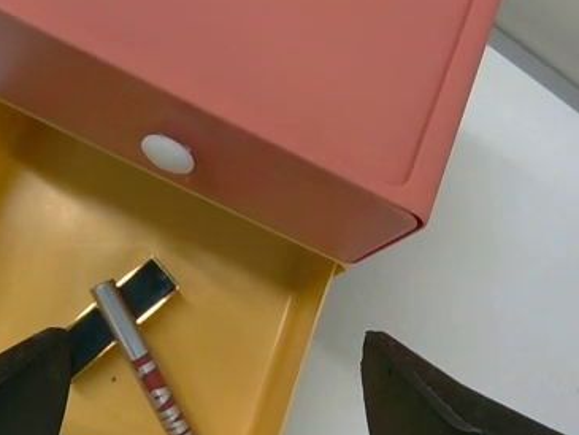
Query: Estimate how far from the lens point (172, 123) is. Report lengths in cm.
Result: Point (172, 123) sits about 22.8 centimeters away.
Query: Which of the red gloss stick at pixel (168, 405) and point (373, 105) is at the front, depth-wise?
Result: Point (373, 105) sits closer.
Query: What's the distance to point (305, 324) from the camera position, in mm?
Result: Approximately 306 millimeters.
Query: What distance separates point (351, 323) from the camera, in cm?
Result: 43.6 centimeters, roughly.
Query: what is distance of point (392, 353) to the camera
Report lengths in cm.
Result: Estimated at 12.5 centimeters.
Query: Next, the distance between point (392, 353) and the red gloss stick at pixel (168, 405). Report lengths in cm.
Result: I get 19.9 centimeters.
